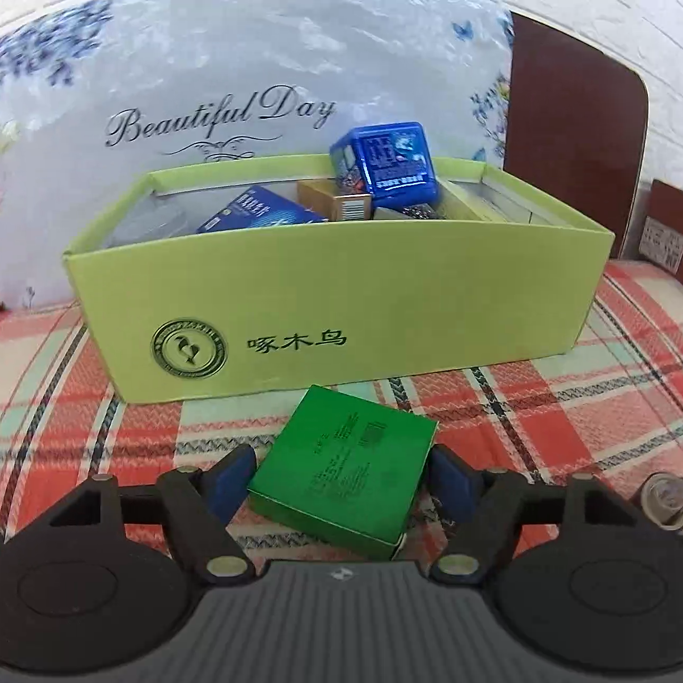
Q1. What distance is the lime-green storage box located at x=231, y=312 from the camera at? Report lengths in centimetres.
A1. Around 16.1 centimetres.

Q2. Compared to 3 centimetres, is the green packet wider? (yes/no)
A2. Yes.

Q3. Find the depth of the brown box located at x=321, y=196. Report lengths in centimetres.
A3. Around 22.9 centimetres.

